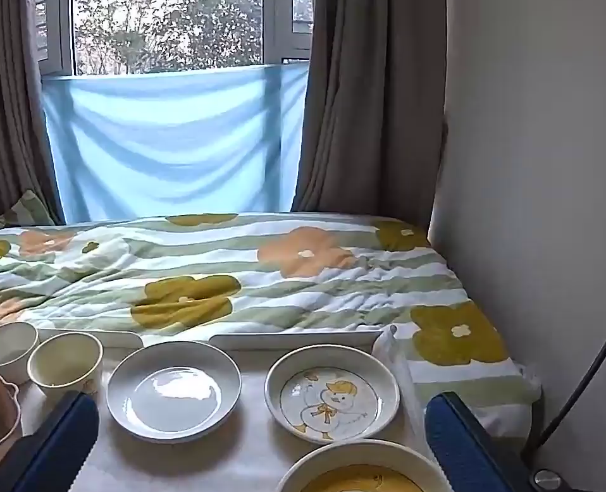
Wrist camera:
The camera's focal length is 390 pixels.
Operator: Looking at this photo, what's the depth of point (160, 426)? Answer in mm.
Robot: It's about 414 mm away.
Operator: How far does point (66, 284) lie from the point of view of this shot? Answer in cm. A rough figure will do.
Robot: Its depth is about 99 cm.
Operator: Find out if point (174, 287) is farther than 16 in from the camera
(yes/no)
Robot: yes
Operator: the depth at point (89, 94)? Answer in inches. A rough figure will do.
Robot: Roughly 53 in.
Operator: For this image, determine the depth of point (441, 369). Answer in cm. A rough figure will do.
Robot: The depth is 78 cm.
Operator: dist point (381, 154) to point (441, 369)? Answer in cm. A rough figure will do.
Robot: Close to 94 cm.
